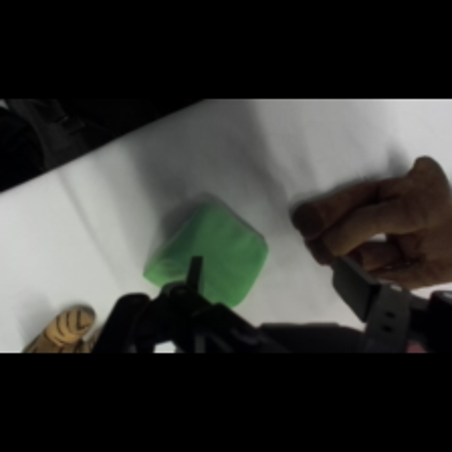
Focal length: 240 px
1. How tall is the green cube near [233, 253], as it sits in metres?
0.047 metres
